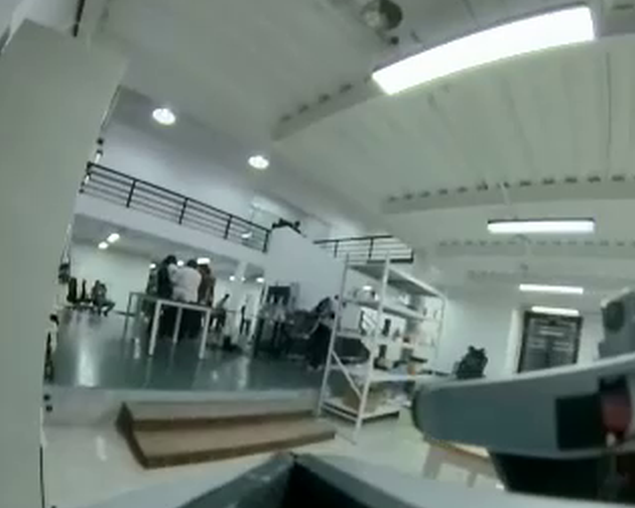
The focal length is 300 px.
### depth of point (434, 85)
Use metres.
2.04

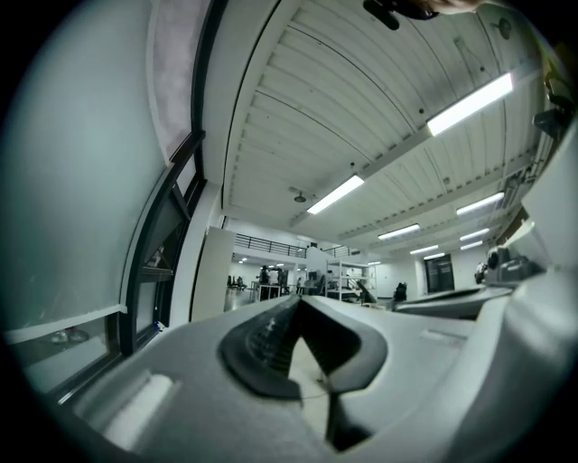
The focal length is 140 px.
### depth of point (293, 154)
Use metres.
1.70

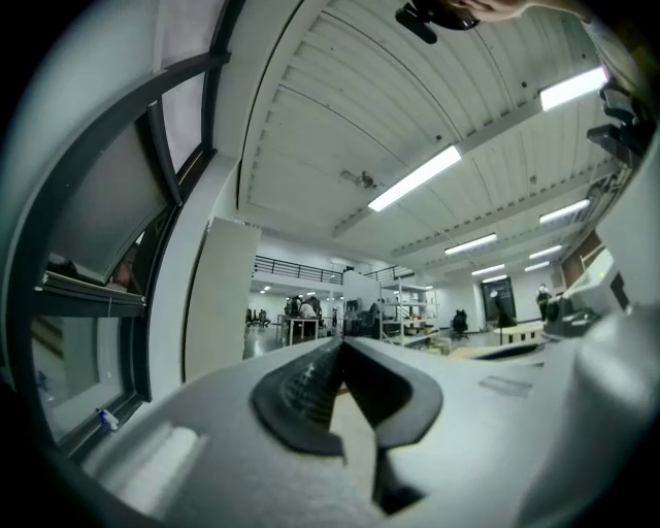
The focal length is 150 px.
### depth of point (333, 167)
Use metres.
1.69

